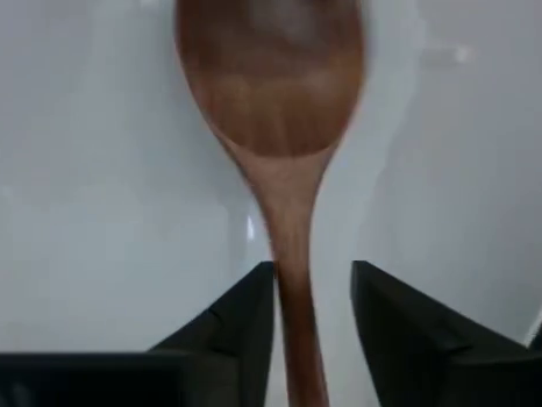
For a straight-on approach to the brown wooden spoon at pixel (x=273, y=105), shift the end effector 0.4 inches to the left and 1.8 inches up.
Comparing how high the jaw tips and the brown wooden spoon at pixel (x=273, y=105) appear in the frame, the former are lower.
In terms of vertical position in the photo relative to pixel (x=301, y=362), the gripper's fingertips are further up.
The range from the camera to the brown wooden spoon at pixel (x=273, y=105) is 4.0 inches.
